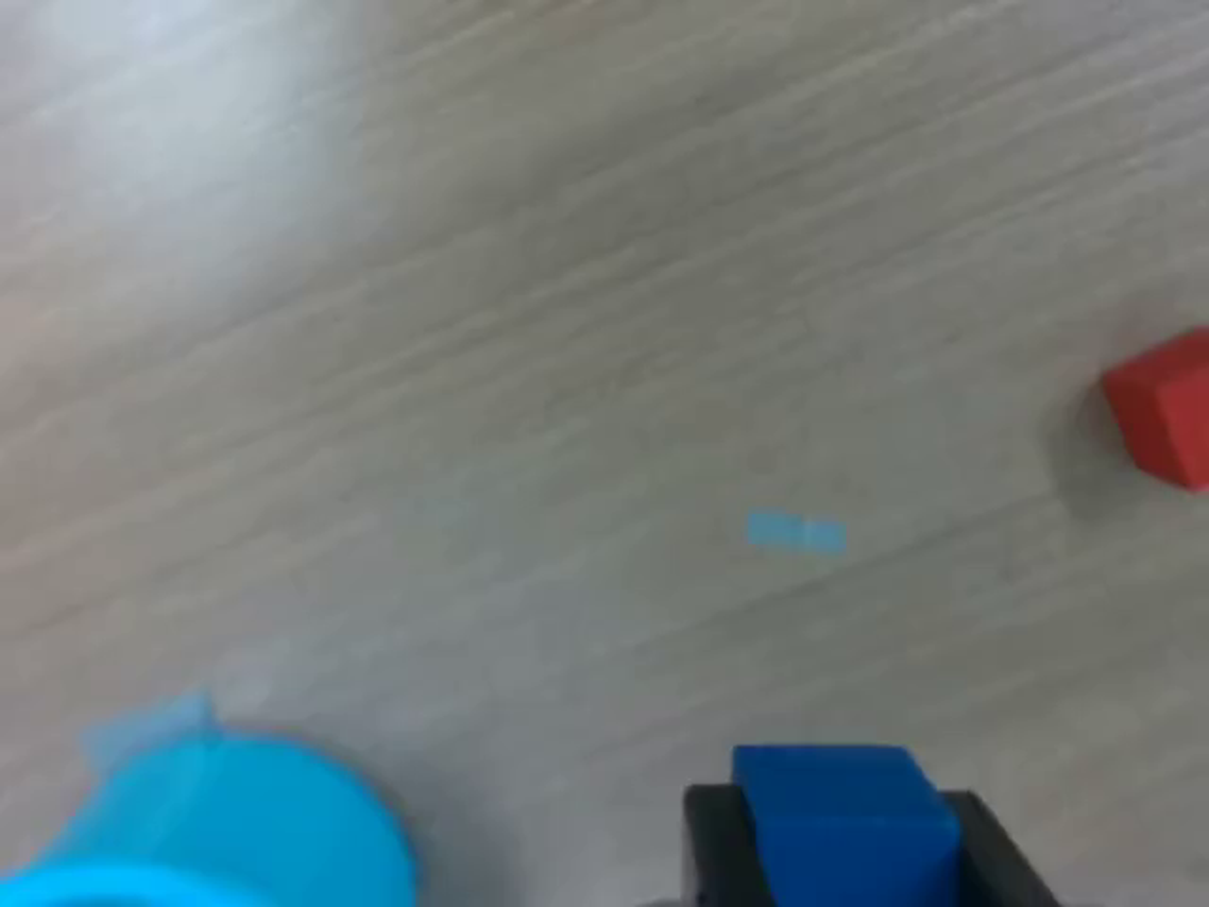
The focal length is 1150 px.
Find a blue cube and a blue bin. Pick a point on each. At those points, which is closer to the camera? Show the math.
Blue cube: pixel (854, 830), depth ~ 13.8 cm
Blue bin: pixel (212, 821), depth ~ 22.9 cm
Comparison: 13.8 < 22.9
Answer: blue cube
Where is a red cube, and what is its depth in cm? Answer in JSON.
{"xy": [1157, 392], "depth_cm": 23.5}
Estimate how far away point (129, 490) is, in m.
0.261
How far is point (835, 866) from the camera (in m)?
0.138
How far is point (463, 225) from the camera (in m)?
0.247
